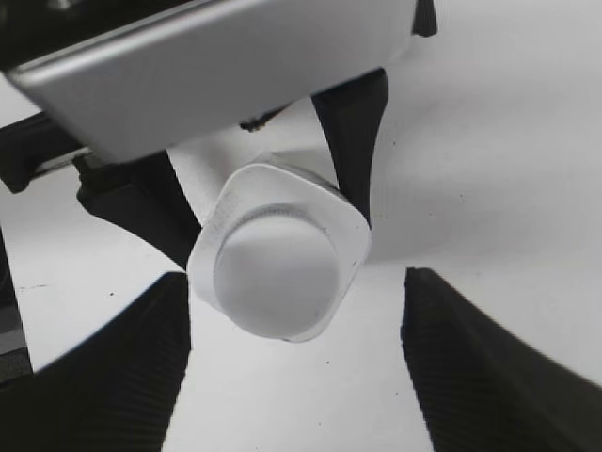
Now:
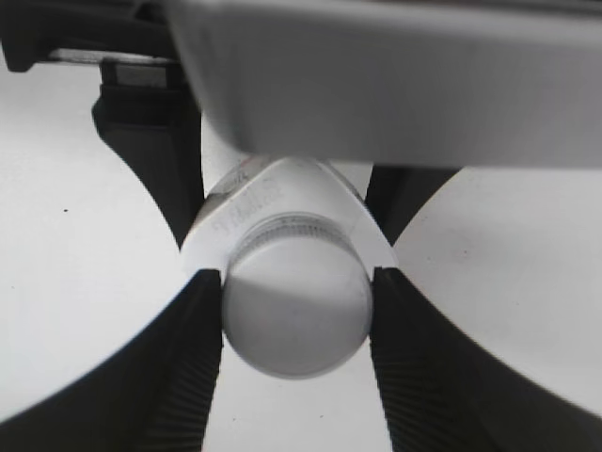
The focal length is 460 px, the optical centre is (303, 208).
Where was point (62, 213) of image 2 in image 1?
[109, 296]
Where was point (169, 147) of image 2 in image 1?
[141, 199]
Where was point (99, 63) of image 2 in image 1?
[72, 161]
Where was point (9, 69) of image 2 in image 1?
[12, 192]
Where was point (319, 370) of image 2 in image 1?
[308, 318]
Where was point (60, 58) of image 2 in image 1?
[46, 170]
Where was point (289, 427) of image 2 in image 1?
[370, 412]
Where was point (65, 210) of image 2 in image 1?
[111, 294]
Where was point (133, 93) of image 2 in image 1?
[103, 172]
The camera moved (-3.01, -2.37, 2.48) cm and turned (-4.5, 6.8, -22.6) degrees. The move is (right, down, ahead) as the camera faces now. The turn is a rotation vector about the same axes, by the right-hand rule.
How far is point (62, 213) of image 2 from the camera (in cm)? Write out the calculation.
In image 1: (109, 296)
Lens distortion: small
With the camera's turn undone = (109, 296) rotated by (4.5, -6.8, 22.6) degrees = (30, 168)
Shift in y = 168 − 213 = -45 px
Pixels from centre = 168 − 208 = -40 px
Depth = (focal length × move down − pixels from centre × move ahead) ÷ shift = (460 × (-2.37) − (-40) × 2.48) ÷ (-45) = (-1090.2 − (-99.2)) ÷ (-45) = -991 ÷ (-45) = 22.0 cm
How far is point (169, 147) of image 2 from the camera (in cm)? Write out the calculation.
In image 1: (141, 199)
Lens distortion: small
With the camera's turn undone = (141, 199) rotated by (4.5, -6.8, 22.6) degrees = (101, 86)
Shift in x = 101 − 169 = -68 px
Pixels from centre = 101 − 303 = -202 px
Depth = (focal length × move right − pixels from centre × move ahead) ÷ shift = (460 × (-3.01) − (-202) × 2.48) ÷ (-68) = (-1384.6 − (-500.96)) ÷ (-68) = -883.64 ÷ (-68) = 13.0 cm
